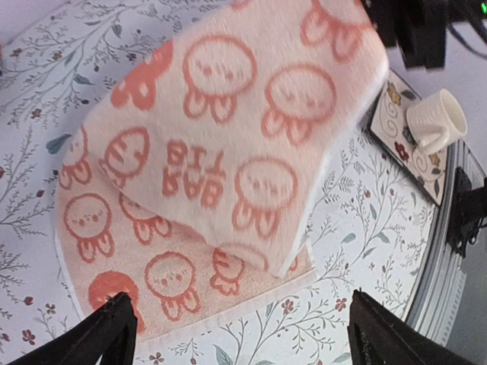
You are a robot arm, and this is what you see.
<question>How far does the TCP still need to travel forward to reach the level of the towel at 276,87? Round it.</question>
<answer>Close to 10 centimeters.</answer>
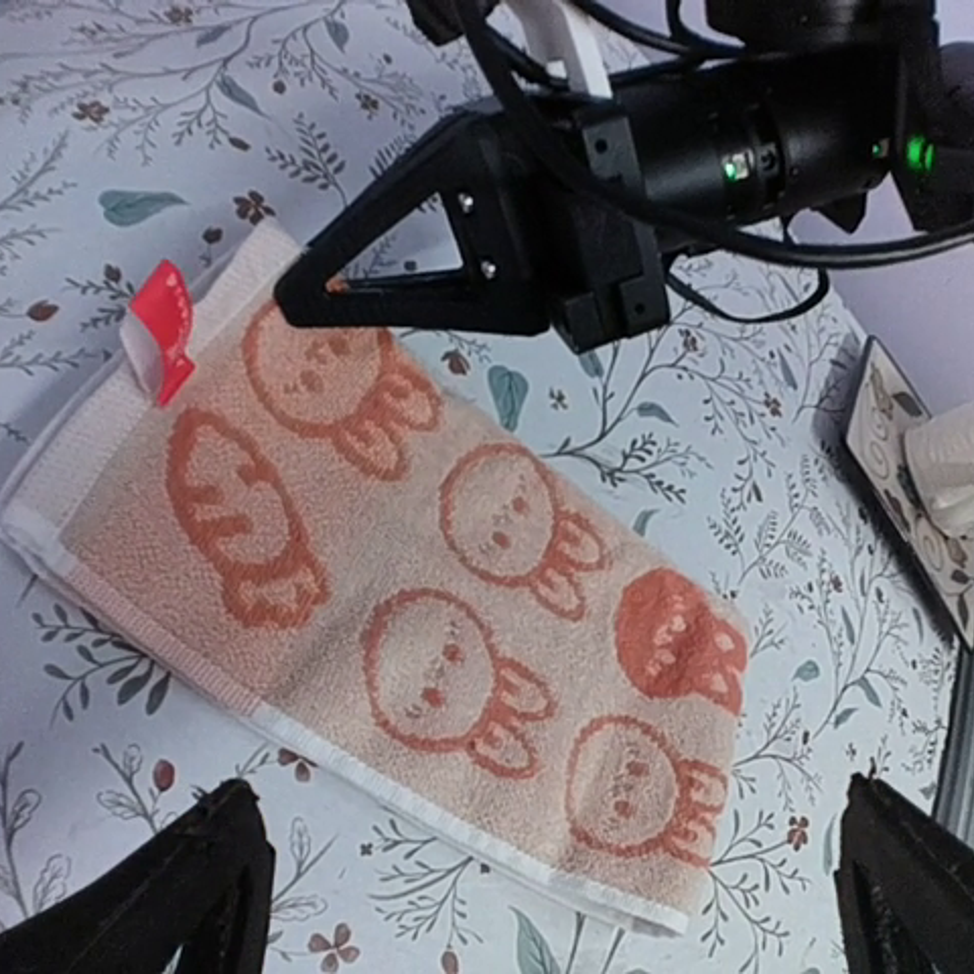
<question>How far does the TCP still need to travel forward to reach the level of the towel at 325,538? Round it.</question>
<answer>Close to 10 centimeters.</answer>
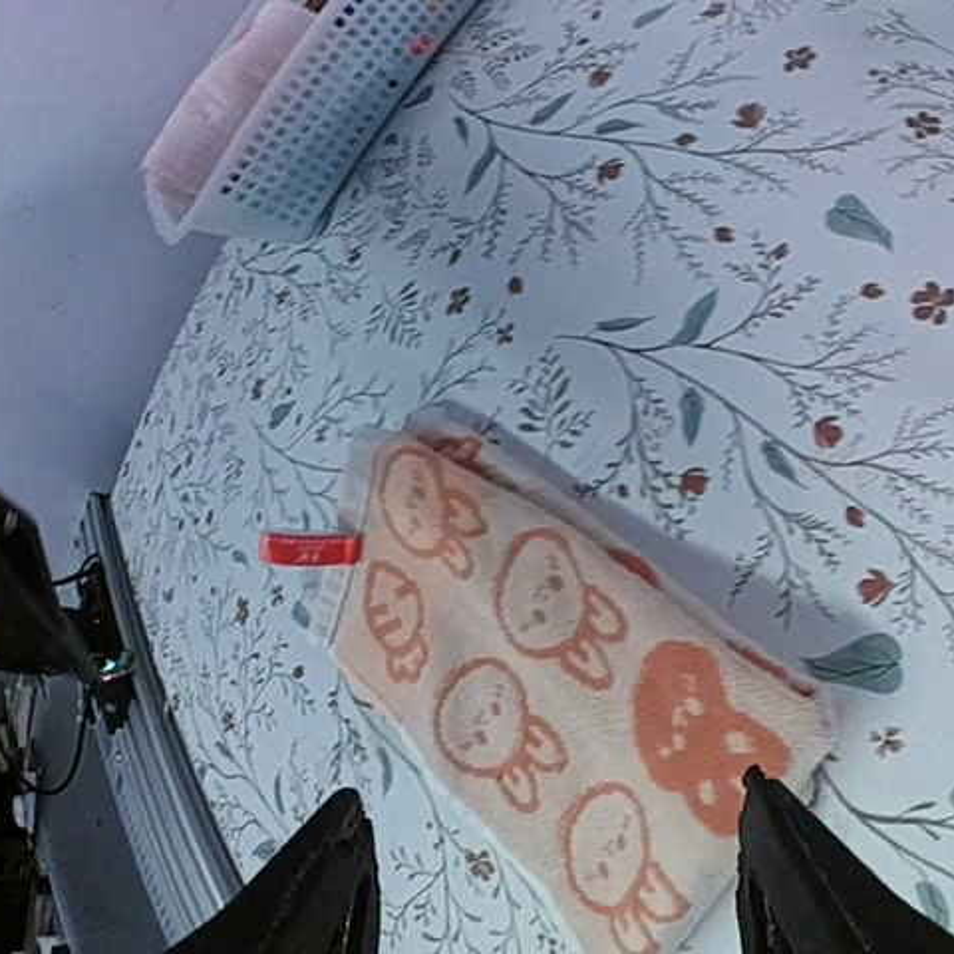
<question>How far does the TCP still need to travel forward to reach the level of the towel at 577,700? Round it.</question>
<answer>Close to 12 centimeters.</answer>
